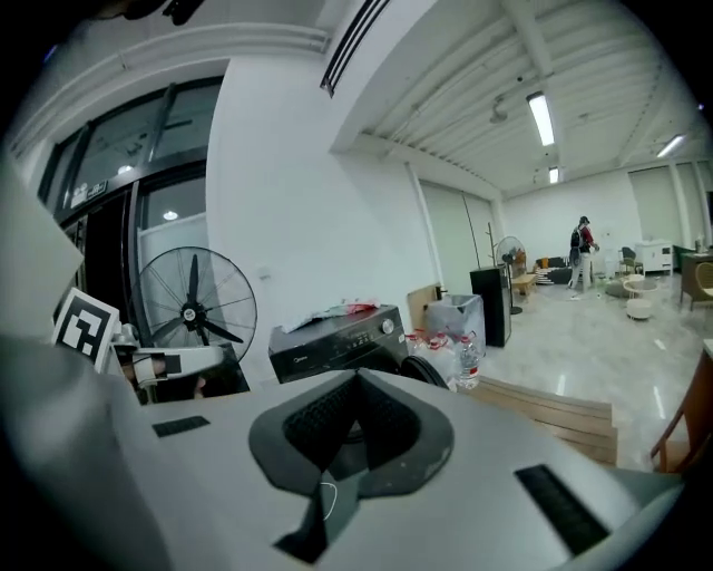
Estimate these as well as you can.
Prompt: Which one is closer up, the machine at pixel column 334, row 345 or pixel column 260, row 145?
Response: The machine at pixel column 334, row 345

Prompt: the depth at pixel column 308, row 229? (in centimetres)
Response: 129.9 centimetres

Prompt: What is the depth value of pixel column 406, row 332? (in centimetres)
Response: 170.3 centimetres

